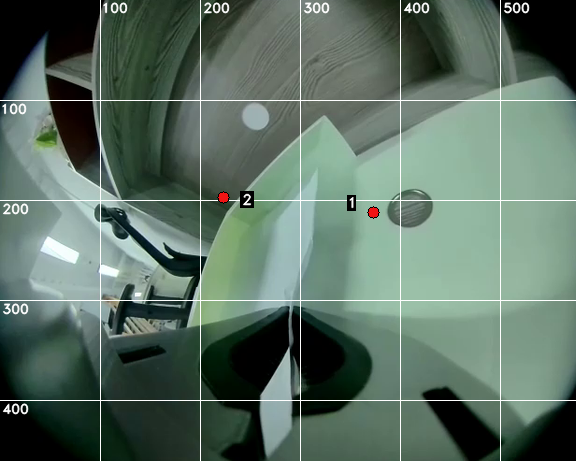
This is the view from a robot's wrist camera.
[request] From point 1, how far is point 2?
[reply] Looks like 41 cm.
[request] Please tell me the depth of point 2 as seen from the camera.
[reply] The camera is 41 cm from point 2.
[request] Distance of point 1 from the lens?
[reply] Roughly 9 cm from the viewpoint.
